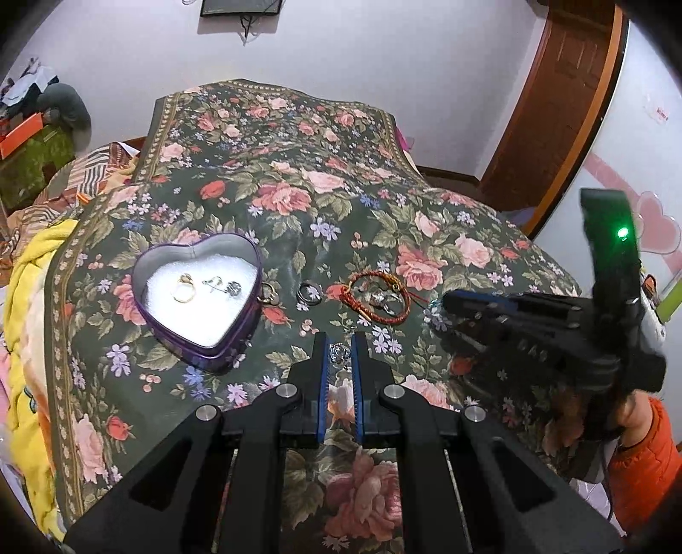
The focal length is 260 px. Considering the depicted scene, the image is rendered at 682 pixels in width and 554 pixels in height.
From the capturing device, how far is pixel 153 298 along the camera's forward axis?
0.146 meters

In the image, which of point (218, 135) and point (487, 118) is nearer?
point (218, 135)

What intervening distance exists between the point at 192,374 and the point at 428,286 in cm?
21.5

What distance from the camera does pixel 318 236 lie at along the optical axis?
238 millimetres

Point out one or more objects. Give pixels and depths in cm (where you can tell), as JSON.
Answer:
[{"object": "yellow blanket", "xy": [30, 298]}, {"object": "small silver jewel", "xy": [339, 353], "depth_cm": 18.2}, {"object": "wooden door", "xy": [554, 106]}, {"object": "floral bedspread", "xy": [299, 200], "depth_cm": 25.4}, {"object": "red cord bracelet", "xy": [379, 294]}, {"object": "purple heart-shaped tin", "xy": [200, 294], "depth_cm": 16.1}]

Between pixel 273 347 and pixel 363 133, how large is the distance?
2.329 feet

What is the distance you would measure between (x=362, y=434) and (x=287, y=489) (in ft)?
0.296

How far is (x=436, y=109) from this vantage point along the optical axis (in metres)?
1.471

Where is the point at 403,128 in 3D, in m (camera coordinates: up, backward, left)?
(0.990, -1.556, -0.413)

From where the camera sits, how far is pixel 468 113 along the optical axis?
60.41 inches

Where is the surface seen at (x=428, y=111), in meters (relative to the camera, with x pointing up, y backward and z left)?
(1.117, -1.477, -0.588)

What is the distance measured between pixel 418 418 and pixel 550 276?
28.6cm

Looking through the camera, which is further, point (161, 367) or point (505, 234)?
point (505, 234)

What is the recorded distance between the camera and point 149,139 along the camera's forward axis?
1.313ft

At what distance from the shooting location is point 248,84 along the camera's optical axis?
1.965 feet

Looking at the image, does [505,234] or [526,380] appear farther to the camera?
[505,234]

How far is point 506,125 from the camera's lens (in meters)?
1.576

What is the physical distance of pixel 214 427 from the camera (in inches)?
2.26
